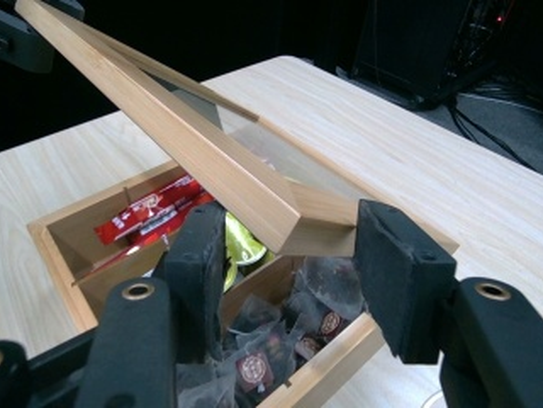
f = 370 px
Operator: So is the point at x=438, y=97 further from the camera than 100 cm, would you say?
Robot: yes
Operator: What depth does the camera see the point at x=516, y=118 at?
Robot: 182.4 cm
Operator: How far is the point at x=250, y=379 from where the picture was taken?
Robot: 22.3 cm
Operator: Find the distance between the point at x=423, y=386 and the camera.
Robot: 27.8 cm
